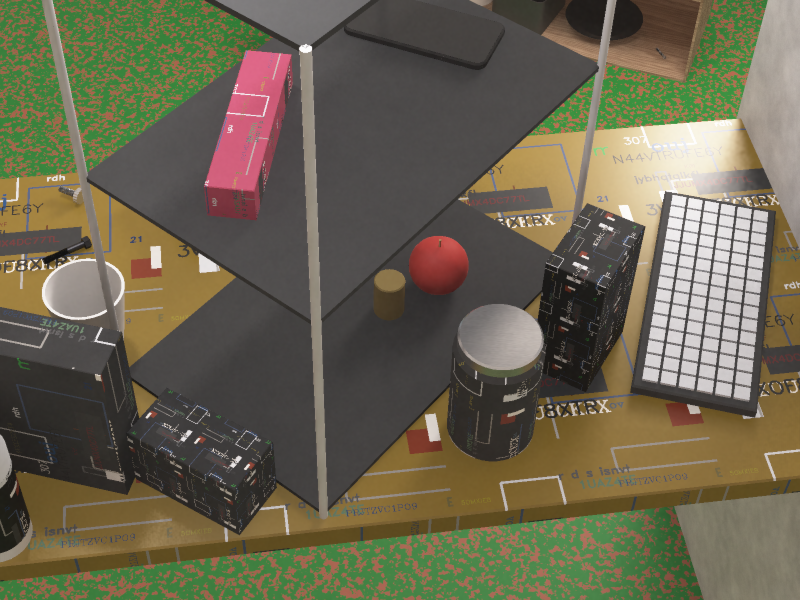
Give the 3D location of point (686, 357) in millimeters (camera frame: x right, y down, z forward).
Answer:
(303, 61, 1488)

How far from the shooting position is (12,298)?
1.546m

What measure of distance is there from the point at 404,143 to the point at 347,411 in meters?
0.304

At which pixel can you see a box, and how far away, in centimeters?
(587, 294), 137.1 centimeters

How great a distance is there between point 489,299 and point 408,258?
0.352 ft

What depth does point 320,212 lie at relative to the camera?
1.236 meters

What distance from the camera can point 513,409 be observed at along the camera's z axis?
1348mm

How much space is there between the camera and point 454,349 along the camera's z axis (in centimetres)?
134.1

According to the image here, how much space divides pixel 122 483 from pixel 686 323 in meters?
0.620

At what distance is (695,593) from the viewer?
211.3 cm

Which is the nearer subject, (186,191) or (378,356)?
(186,191)

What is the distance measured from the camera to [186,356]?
149.0 centimetres

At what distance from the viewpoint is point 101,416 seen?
128.6 cm

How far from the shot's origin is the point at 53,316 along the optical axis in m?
1.418

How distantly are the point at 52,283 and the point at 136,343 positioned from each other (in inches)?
4.56

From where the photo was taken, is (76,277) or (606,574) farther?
(606,574)

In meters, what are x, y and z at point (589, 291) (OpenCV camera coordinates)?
(0.184, -0.008, 1.367)

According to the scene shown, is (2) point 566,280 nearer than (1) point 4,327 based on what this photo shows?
No
